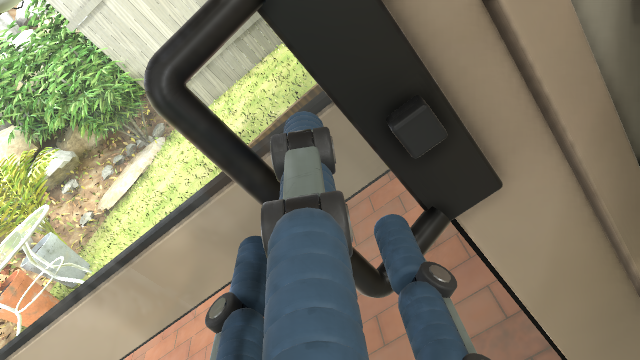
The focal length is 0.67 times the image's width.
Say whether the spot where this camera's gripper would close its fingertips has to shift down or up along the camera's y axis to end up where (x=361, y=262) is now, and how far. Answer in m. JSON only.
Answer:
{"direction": "down", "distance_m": 0.021}

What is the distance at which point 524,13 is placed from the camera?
0.583ft

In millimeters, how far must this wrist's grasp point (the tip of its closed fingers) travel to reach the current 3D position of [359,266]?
38

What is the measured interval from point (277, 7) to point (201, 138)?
0.187ft

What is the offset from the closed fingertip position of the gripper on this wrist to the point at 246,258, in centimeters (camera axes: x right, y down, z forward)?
(-3.0, 1.5, 0.2)

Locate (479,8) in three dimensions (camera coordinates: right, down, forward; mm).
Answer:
(68, -73, 185)

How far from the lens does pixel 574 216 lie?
254mm

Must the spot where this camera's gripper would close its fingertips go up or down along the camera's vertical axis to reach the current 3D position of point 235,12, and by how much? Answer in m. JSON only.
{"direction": "up", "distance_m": 0.075}

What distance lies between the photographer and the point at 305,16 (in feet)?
0.541

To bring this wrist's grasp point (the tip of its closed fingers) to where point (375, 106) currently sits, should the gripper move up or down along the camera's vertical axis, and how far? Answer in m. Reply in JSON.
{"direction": "up", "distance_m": 0.049}

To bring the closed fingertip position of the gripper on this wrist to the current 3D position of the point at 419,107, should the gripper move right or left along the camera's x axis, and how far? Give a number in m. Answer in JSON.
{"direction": "right", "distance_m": 0.041}

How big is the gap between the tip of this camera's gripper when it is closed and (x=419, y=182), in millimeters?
63

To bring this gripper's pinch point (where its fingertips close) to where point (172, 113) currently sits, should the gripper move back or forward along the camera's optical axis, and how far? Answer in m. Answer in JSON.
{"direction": "back", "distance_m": 0.026}

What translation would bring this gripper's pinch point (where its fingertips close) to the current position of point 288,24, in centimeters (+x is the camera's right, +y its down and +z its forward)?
(-1.2, -7.7, -1.0)

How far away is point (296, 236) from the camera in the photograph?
0.255ft

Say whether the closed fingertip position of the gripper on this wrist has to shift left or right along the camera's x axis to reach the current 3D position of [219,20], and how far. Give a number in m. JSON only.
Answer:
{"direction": "left", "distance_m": 0.034}

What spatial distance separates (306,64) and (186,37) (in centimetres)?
4.9

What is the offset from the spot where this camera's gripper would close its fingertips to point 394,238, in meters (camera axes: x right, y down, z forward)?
(0.031, 0.007, 0.001)

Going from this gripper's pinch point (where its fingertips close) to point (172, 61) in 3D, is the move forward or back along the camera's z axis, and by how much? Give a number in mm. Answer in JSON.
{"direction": "back", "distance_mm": 30}
